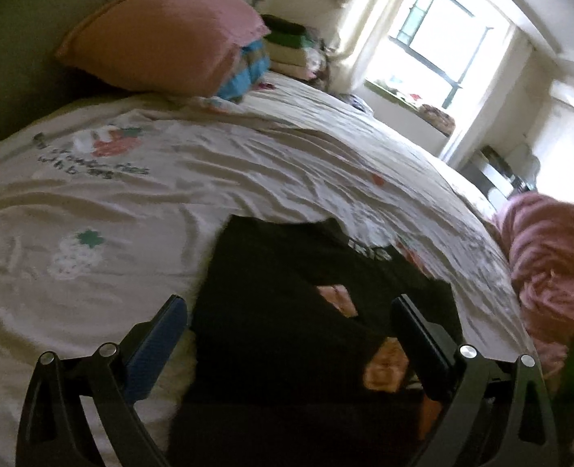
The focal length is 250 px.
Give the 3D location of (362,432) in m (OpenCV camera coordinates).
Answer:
(0.069, 0.181, 0.167)

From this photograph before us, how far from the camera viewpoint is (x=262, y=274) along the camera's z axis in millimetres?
268

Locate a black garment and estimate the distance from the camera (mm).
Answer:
[287, 296], 253 mm

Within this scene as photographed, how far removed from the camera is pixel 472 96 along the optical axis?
6.692 feet

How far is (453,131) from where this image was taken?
2296mm

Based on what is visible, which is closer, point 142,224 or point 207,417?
point 207,417

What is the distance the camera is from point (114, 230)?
23.4 centimetres

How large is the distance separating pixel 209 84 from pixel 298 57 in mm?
1244

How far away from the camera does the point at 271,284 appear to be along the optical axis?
259 millimetres

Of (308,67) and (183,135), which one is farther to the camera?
(308,67)

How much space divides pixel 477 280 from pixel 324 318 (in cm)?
50.6

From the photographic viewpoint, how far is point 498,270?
1.989 ft

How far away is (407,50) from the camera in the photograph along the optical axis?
235.5cm

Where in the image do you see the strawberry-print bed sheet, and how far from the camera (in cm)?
(133, 214), 26.0 cm

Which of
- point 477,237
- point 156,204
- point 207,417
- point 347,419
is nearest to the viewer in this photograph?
point 207,417

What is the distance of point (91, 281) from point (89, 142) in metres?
0.278

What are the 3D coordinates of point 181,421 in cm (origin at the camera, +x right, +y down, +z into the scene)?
(-7.3, 13.0, 12.6)

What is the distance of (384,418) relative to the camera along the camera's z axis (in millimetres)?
183

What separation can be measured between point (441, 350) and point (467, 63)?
406.1 centimetres
